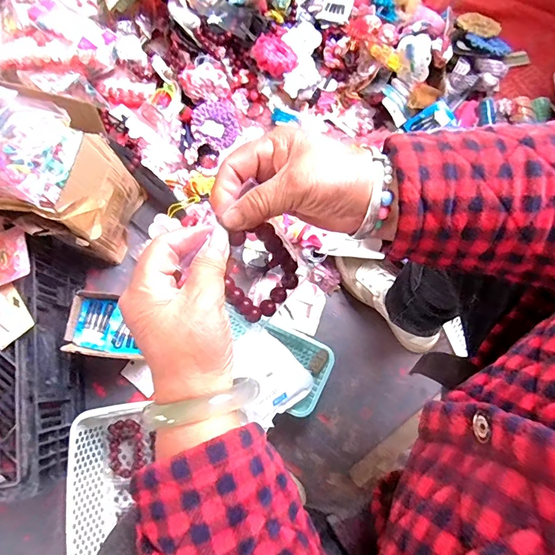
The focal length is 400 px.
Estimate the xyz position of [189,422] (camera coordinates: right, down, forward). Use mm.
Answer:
(-51, 85, 236)

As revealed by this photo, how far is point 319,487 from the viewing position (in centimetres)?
70.2

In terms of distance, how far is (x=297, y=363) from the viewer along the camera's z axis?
2.418 ft

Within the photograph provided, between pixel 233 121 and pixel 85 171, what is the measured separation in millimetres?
374

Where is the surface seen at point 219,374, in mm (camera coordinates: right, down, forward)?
(-35, 58, 243)

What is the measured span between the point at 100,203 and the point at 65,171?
0.230ft

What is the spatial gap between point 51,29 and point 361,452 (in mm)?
991

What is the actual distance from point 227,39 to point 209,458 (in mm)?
857

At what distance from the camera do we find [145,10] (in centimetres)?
88.2

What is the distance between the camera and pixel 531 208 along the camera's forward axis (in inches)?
9.84

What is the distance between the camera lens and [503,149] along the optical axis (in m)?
0.256

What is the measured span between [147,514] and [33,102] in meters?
0.569

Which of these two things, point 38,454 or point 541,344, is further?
point 38,454

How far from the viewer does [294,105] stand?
853 millimetres

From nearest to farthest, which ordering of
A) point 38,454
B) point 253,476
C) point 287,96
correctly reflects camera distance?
point 253,476 → point 38,454 → point 287,96

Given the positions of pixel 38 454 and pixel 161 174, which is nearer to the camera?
pixel 38 454

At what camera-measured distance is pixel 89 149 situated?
0.583m

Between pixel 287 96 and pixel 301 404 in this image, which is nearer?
pixel 301 404

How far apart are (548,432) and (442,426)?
0.075 metres

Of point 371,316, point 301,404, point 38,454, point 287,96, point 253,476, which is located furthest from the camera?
point 287,96

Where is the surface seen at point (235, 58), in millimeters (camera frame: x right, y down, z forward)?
(-87, -459, 848)

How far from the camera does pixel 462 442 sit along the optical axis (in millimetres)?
230

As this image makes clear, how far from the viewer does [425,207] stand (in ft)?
0.833
